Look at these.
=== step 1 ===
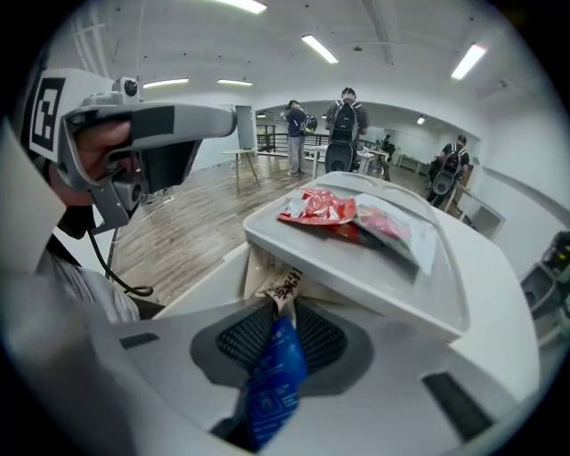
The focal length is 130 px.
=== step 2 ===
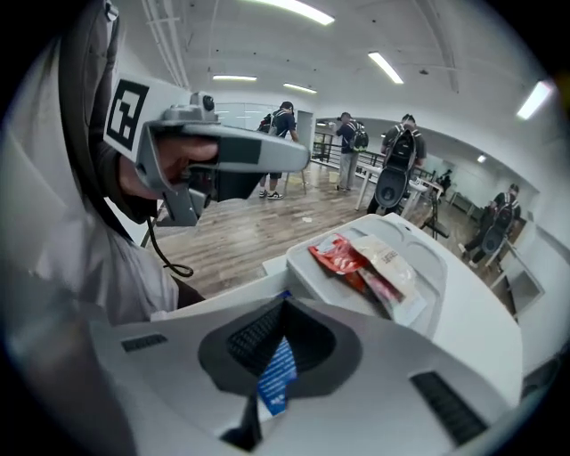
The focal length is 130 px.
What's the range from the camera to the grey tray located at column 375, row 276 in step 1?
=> 7.1 cm
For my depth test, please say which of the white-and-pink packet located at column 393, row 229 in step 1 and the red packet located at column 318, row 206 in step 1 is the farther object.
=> The red packet
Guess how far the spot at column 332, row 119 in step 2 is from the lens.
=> 411.9 cm
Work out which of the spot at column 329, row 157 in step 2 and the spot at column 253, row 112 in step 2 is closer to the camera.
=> The spot at column 253, row 112 in step 2
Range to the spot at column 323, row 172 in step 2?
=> 420.7 cm
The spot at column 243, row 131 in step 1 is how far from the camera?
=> 441.6 cm
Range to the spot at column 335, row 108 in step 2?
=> 364.4 cm
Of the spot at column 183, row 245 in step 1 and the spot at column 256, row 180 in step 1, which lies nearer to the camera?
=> The spot at column 183, row 245 in step 1
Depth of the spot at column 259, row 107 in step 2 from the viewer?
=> 362.3 cm
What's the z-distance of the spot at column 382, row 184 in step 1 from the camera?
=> 19.8 cm
